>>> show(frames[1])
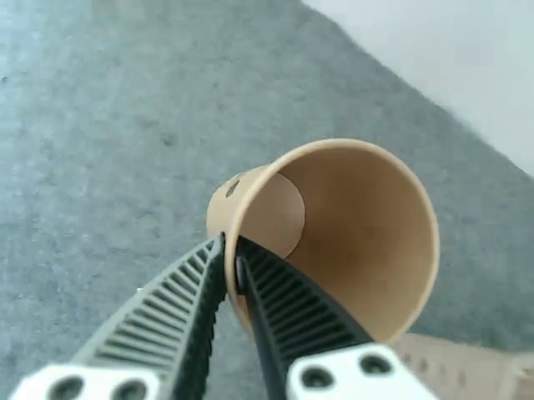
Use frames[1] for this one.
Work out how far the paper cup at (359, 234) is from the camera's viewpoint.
18.3cm
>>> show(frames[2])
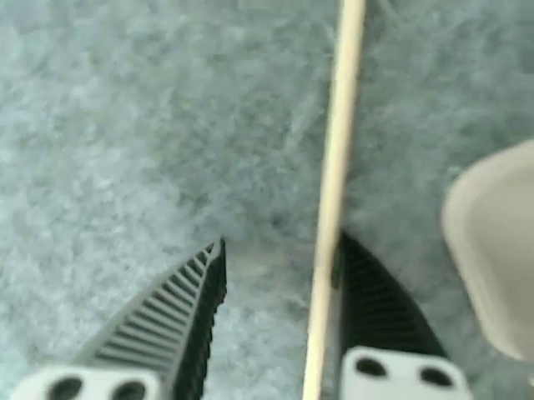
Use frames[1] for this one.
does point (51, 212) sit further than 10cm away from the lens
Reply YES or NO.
YES
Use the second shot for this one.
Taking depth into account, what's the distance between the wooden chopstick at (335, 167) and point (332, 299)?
4.4cm
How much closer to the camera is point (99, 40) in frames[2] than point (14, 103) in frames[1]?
18.6cm
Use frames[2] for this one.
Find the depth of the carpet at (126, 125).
11.7cm
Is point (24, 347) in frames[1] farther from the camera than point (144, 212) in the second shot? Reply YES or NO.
YES
